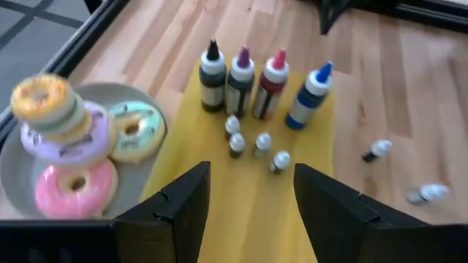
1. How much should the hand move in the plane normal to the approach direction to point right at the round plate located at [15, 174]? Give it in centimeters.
26.8 cm left, then 8.3 cm down
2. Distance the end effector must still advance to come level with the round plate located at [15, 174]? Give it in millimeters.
about 144 mm
